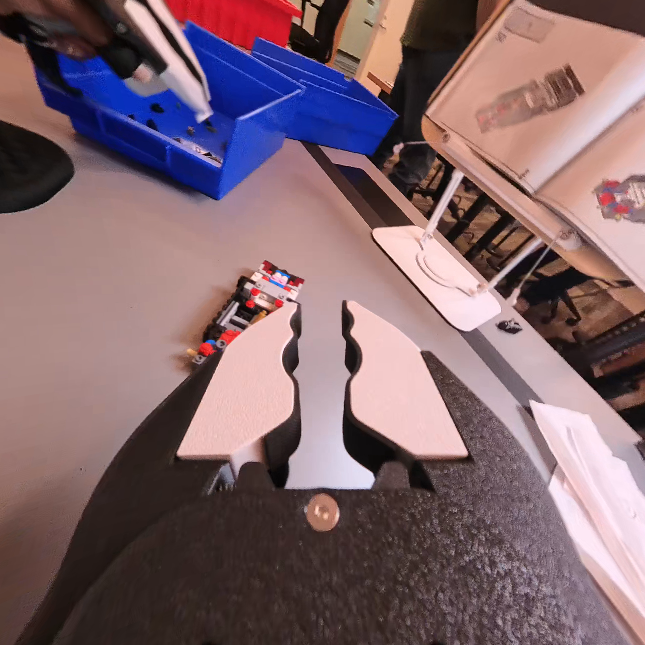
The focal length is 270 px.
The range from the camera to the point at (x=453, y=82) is 13.9 inches.
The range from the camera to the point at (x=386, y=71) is 171.9 inches.
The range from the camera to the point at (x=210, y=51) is 18.1 inches.
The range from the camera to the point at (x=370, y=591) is 1.6 inches.
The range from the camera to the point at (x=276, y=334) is 4.1 inches.
